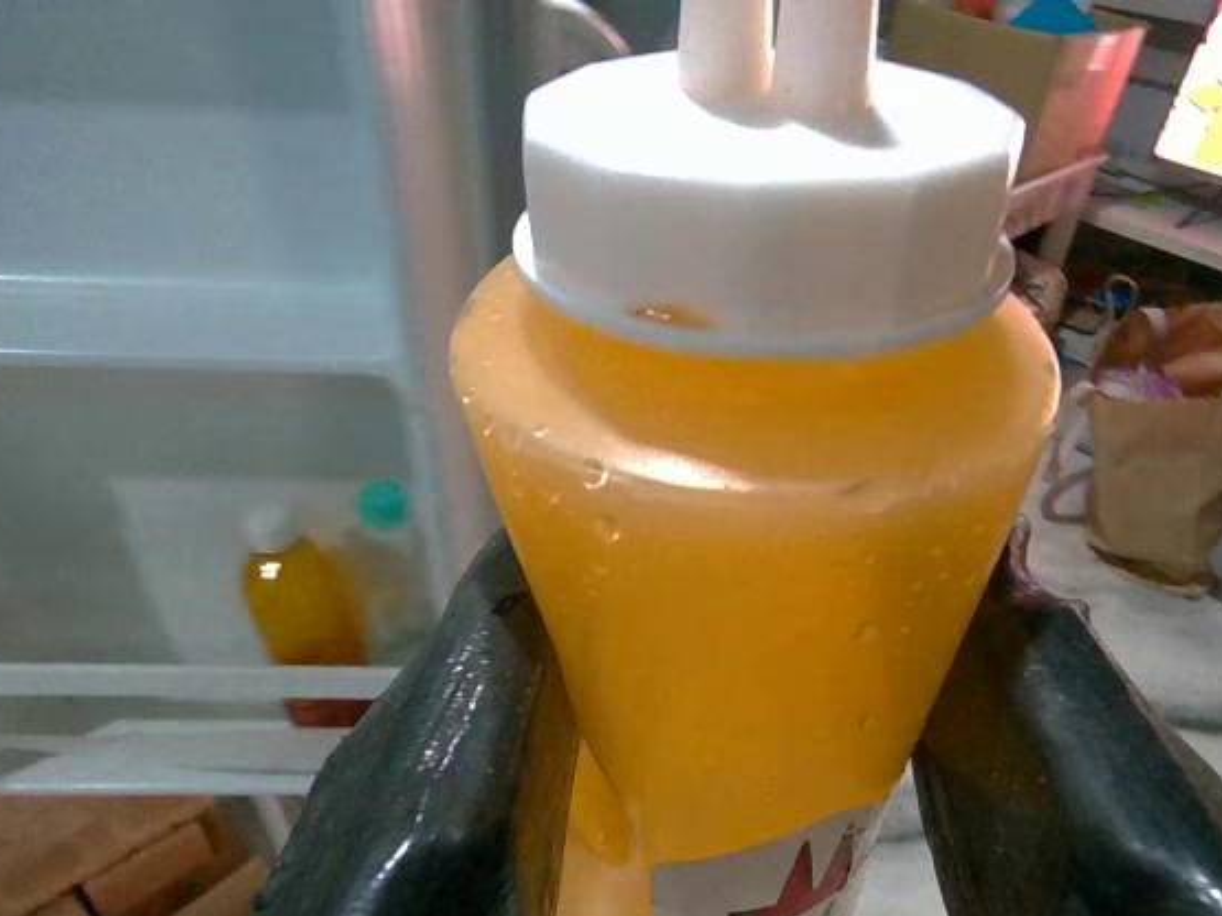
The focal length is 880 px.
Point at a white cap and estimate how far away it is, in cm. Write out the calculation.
Location: (699, 144)
Edges: (527, 178), (1011, 178)
Apparent size = 1011 − 527 = 484 px
Physical size ≈ 3.4 cm
Depth = focal length × physical size / apparent size = 880 × 3.4 / 484 = 6.2 cm
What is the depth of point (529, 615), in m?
0.069
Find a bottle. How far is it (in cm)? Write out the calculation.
Location: (756, 384)
Edges: (521, 558), (1024, 486)
Apparent size = √((1024 − 521)² + (558 − 486)²) = 508 px
Physical size ≈ 3.7 cm
Depth = focal length × physical size / apparent size = 880 × 3.7 / 508 = 6.4 cm
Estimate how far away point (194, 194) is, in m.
0.424
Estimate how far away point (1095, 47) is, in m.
1.293
